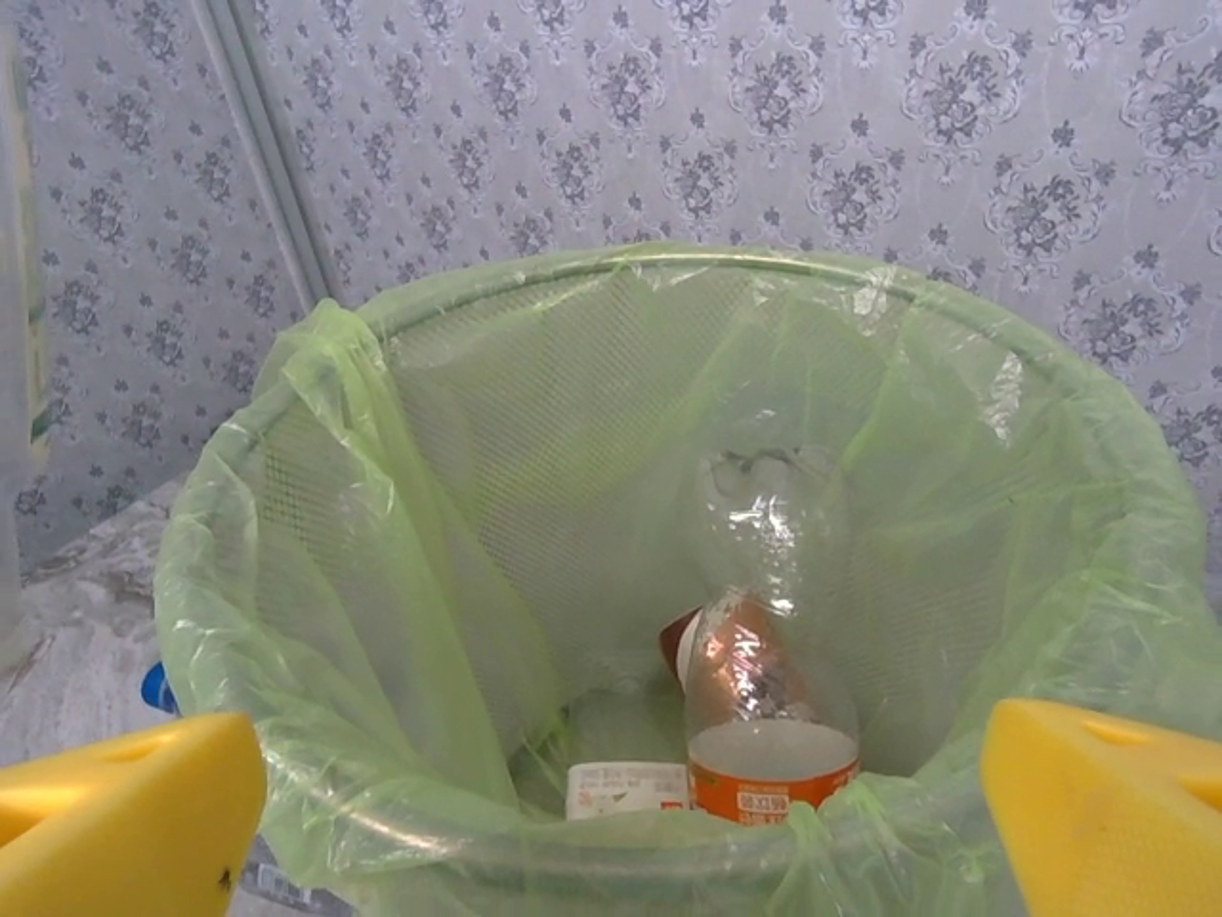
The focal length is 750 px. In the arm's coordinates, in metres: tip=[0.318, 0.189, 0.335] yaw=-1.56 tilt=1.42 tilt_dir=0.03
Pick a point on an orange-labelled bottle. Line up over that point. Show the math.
Orange-labelled bottle: pixel (768, 717)
Where the gripper would land: (646, 897)
Gap right in the picture ≈ 0.050 m
Gap up in the picture ≈ 0.164 m
Picture right, in the arm's axes = (cos(yaw), sin(yaw)) = (cos(-1.56), sin(-1.56)) = (0.011, -1.000)
Picture up, in the arm's axes = (-sin(yaw), cos(yaw)) = (1.000, 0.011)
Move = gap right × picture right + gap up × picture up = 0.050 × (0.011, -1.000) + 0.164 × (1.000, 0.011) = (0.165, -0.048) m
Target = tip + move = (0.318, 0.189) + (0.165, -0.048) = (0.483, 0.141) m
Distance to move = √(0.165² + (-0.048)²) = 0.172 m
Lined up before the move (within 0.02 m)? 0.172 ≥ 0.02, so no
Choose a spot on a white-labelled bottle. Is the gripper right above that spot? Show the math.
White-labelled bottle: pixel (629, 784)
Where the gripper would land: (646, 897)
Gap right in the picture ≈ -0.018 m
Gap up in the picture ≈ 0.152 m
Picture right, in the arm's axes = (cos(yaw), sin(yaw)) = (cos(-1.56), sin(-1.56)) = (0.011, -1.000)
Picture up, in the arm's axes = (-sin(yaw), cos(yaw)) = (1.000, 0.011)
Move = gap right × picture right + gap up × picture up = -0.018 × (0.011, -1.000) + 0.152 × (1.000, 0.011) = (0.152, 0.020) m
Target = tip + move = (0.318, 0.189) + (0.152, 0.020) = (0.470, 0.209) m
Distance to move = √(0.152² + 0.020²) = 0.153 m
Lined up (within 0.02 m)? 0.153 ≥ 0.02, so no
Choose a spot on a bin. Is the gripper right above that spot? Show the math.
Bin: pixel (573, 287)
Where the gripper would land: (646, 897)
Gap right in the picture ≈ -0.021 m
Gap up in the picture ≈ 0.247 m
Picture right, in the arm's axes = (cos(yaw), sin(yaw)) = (cos(-1.56), sin(-1.56)) = (0.011, -1.000)
Picture up, in the arm's axes = (-sin(yaw), cos(yaw)) = (1.000, 0.011)
Move = gap right × picture right + gap up × picture up = -0.021 × (0.011, -1.000) + 0.247 × (1.000, 0.011) = (0.247, 0.024) m
Target = tip + move = (0.318, 0.189) + (0.247, 0.024) = (0.565, 0.213) m
Distance to move = √(0.247² + 0.024²) = 0.248 m
Lined up (within 0.02 m)? 0.248 ≥ 0.02, so no
